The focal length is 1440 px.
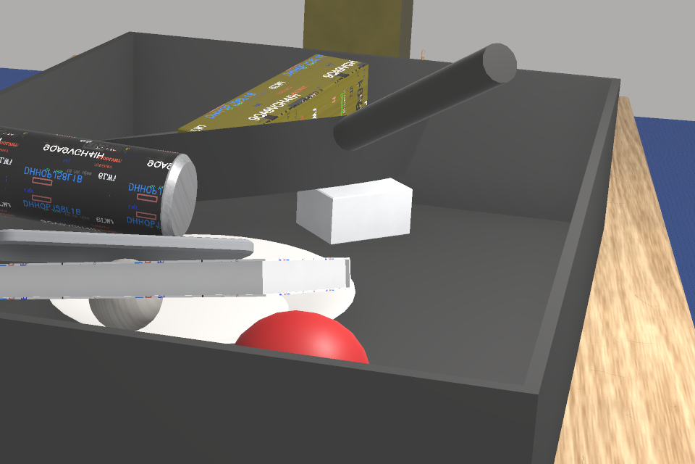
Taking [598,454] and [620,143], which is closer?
[598,454]

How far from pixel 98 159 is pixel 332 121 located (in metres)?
0.155

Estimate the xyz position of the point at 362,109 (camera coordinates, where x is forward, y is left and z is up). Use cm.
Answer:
(87.4, -0.9, 7.4)

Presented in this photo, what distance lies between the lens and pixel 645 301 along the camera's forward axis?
3.232 ft

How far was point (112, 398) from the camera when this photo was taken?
588 mm

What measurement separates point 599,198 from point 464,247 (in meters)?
0.141

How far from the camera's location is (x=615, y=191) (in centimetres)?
123.8

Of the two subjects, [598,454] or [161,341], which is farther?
[598,454]

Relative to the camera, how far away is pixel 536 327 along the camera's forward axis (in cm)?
92.3

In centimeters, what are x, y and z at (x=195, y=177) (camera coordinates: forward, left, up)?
(85.5, 9.0, 3.2)

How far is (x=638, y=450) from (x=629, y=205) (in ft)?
1.502

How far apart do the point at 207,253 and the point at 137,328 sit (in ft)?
0.198

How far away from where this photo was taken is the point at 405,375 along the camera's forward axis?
55.5 cm

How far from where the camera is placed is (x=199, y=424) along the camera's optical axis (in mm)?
582

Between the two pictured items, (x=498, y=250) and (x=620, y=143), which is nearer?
(x=498, y=250)

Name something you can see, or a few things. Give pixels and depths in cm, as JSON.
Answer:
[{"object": "box", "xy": [356, 211], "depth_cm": 105.8}]

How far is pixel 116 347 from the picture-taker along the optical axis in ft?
1.905

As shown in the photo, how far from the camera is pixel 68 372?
58.9cm
